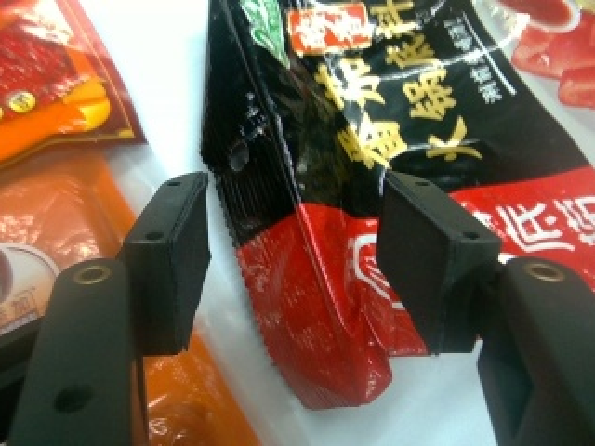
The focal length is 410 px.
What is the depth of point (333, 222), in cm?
11.7
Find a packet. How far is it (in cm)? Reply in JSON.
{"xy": [378, 86], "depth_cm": 15.1}
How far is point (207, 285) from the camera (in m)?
0.131
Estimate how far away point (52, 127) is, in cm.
13.5
